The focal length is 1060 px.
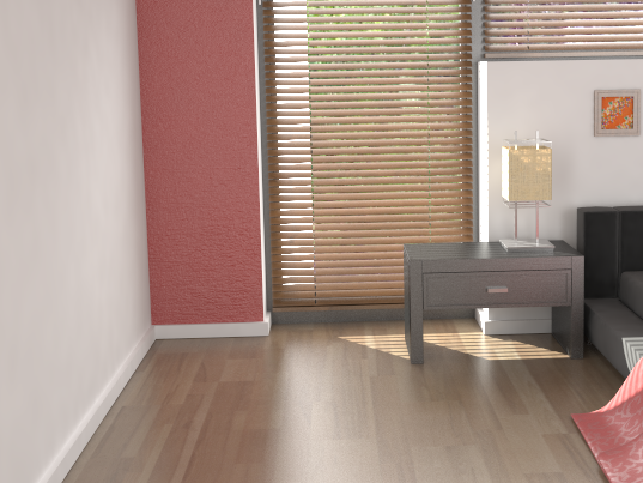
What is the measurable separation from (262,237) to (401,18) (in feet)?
3.86

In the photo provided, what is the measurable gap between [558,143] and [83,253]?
6.96ft

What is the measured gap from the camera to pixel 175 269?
4775mm

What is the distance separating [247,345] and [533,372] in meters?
1.27

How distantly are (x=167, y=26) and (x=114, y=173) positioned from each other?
33.4 inches

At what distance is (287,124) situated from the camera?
15.8ft

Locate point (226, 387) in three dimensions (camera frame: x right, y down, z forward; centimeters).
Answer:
(-35, 55, 405)

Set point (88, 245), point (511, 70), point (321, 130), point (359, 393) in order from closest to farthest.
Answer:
point (88, 245)
point (359, 393)
point (511, 70)
point (321, 130)

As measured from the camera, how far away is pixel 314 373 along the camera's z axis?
165 inches

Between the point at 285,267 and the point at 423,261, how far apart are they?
93 cm

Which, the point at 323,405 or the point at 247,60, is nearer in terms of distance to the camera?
the point at 323,405

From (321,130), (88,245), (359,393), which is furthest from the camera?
(321,130)

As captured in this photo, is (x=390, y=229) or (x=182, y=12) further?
(x=390, y=229)

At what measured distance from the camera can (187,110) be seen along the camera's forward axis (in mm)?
4659

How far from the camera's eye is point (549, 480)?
3.04m

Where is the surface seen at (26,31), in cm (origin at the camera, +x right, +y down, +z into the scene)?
(-81, -58, 297)

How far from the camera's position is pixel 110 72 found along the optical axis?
4058 mm

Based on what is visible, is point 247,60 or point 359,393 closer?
point 359,393

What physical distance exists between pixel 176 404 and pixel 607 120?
7.17 feet

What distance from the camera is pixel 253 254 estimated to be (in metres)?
4.76

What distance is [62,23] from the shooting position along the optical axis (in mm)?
3361

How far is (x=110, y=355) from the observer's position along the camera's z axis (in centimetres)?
397

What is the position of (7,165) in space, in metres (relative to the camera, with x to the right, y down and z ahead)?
(-0.80, -0.19, 2.78)
